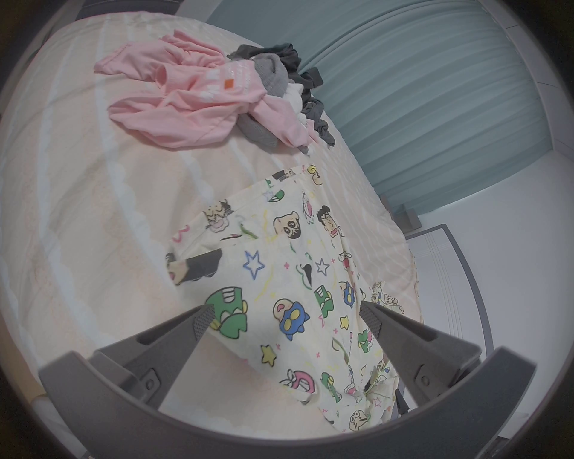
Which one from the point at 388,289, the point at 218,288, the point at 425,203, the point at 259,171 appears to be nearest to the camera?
the point at 218,288

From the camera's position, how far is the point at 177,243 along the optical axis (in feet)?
0.36

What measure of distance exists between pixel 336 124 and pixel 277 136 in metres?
1.28

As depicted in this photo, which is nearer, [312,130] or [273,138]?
[273,138]

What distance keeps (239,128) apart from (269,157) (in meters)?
0.07

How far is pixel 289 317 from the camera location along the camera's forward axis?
16.2cm

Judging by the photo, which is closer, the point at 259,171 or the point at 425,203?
the point at 259,171

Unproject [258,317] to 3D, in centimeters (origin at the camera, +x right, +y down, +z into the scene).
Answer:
(-2.7, 8.7, 14.0)

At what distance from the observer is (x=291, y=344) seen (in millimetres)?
150

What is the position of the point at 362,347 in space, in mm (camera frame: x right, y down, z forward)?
(151, 232, 241)

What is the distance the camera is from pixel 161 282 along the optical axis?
0.10 metres

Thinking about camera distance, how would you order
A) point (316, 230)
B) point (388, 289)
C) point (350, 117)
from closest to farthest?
point (316, 230), point (388, 289), point (350, 117)

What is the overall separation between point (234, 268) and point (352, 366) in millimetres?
277

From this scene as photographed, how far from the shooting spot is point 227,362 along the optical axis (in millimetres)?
108

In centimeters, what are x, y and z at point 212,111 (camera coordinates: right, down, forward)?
(-9.1, -14.7, 15.3)

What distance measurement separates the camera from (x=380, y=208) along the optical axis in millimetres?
898

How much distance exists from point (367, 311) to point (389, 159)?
1.53 meters

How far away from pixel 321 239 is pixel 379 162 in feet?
4.49

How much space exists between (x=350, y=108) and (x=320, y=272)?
142.1 cm

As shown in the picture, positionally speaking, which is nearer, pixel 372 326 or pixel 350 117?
pixel 372 326

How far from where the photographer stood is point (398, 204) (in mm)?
1380

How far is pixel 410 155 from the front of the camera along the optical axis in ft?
3.38

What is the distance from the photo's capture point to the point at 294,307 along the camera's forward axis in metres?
0.17
